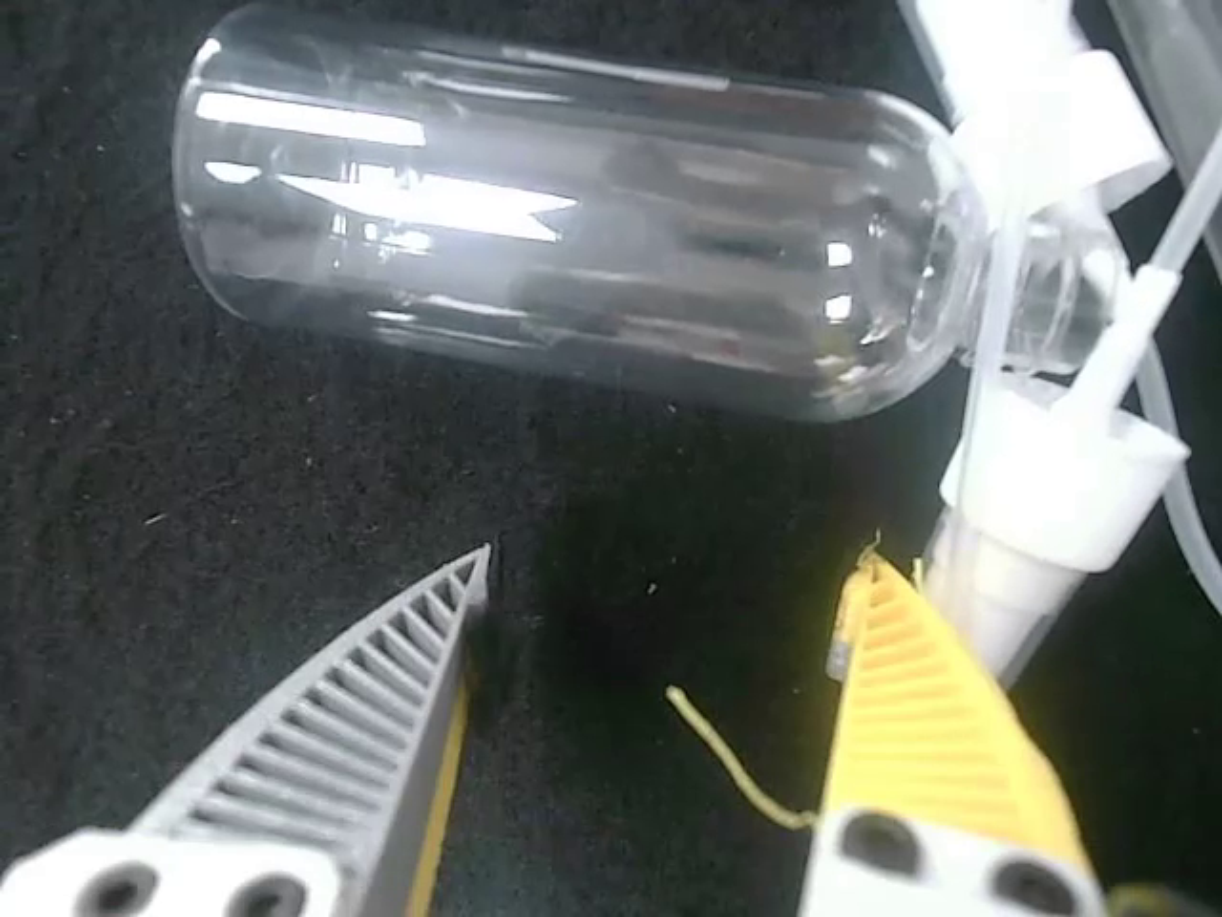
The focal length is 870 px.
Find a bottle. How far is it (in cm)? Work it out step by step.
Position in the image: (736, 243)
Edge pixels: (174, 164), (978, 275)
Span in pixels = √((978 - 174)² + (275 - 164)²) = 812 px
Physical span ≈ 10.2 cm
Depth = focal length · physical span / span in pixels = 870 · 10.2 / 812 = 10.9 cm
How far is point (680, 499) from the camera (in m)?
0.135
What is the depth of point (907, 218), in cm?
10.4
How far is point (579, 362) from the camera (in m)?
0.116
